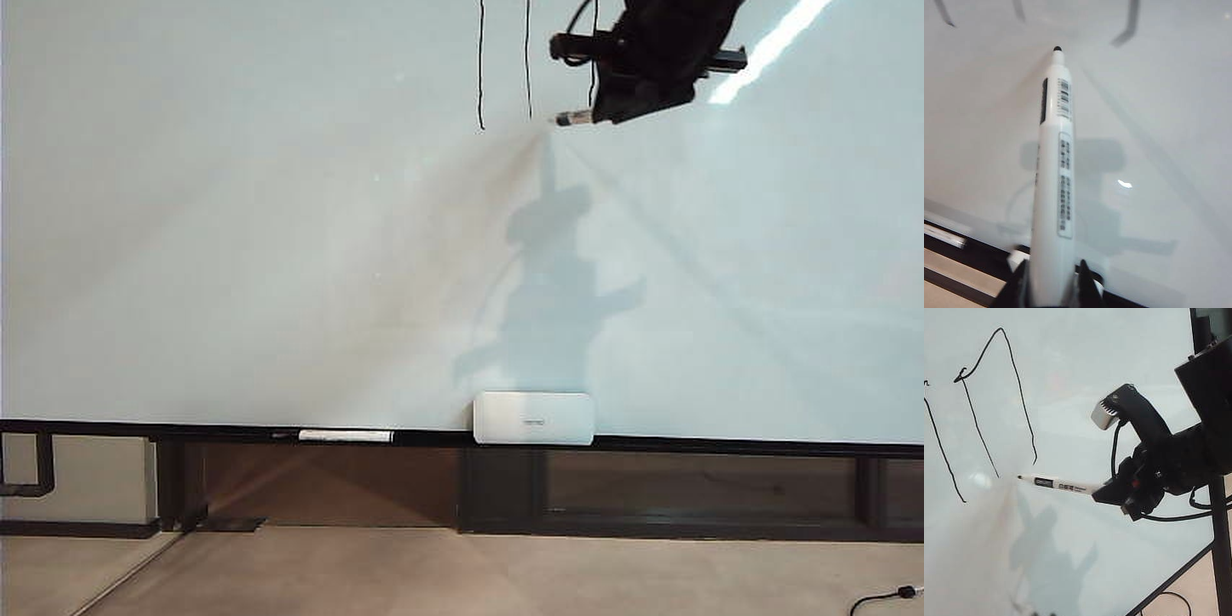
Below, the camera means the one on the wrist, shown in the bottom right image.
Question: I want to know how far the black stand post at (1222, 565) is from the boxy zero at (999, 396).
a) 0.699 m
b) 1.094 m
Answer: a

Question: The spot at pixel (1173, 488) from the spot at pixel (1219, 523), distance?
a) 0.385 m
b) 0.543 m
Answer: b

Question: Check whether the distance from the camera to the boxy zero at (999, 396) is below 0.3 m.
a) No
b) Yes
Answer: a

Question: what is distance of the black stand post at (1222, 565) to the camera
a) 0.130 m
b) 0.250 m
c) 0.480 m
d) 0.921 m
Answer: d

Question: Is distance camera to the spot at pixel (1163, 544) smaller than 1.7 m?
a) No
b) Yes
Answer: b

